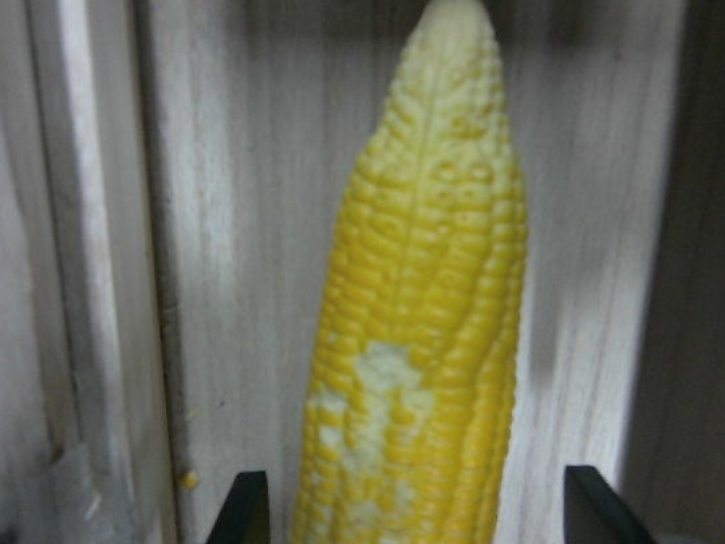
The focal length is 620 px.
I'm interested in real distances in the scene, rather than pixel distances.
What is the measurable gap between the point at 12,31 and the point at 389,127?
6.7 cm

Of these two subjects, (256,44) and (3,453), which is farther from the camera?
(256,44)

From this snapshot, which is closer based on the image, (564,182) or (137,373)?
(137,373)

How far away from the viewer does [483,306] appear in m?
0.124

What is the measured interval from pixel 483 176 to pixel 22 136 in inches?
3.16

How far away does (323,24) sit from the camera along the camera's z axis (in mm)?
148

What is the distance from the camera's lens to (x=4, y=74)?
9.3 cm

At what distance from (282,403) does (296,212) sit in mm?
54

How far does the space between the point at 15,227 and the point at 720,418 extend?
0.656ft

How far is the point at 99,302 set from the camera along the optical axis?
0.381 feet

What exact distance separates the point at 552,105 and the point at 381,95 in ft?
0.147

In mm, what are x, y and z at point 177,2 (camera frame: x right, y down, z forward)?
(-42, -61, 141)

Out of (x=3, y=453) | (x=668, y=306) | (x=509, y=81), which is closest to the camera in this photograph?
(x=3, y=453)

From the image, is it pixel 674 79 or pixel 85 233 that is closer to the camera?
pixel 85 233

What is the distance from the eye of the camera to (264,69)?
0.148m

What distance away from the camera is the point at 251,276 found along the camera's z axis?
0.162 m

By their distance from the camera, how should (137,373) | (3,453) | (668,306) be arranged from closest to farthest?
(3,453), (137,373), (668,306)

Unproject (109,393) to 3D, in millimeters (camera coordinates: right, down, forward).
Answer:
(-49, 24, 122)

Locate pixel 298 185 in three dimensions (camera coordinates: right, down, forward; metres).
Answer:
(-0.016, -0.022, 0.157)

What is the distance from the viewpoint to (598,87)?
6.32 inches

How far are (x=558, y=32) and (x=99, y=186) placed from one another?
0.376 ft

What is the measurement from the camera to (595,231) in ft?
0.565

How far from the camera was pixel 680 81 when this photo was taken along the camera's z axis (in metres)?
0.163
